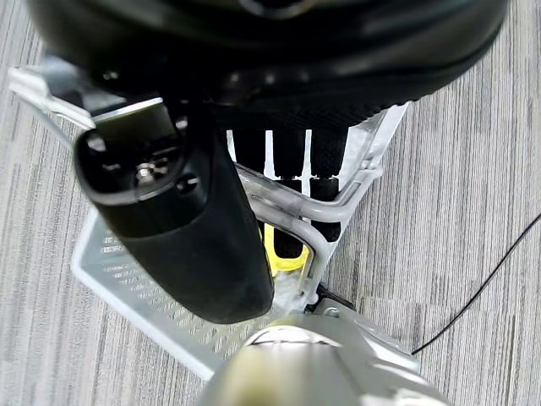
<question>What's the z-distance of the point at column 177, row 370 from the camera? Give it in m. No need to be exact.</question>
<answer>0.64 meters.</answer>
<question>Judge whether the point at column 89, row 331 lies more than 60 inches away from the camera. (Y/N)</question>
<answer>N.</answer>
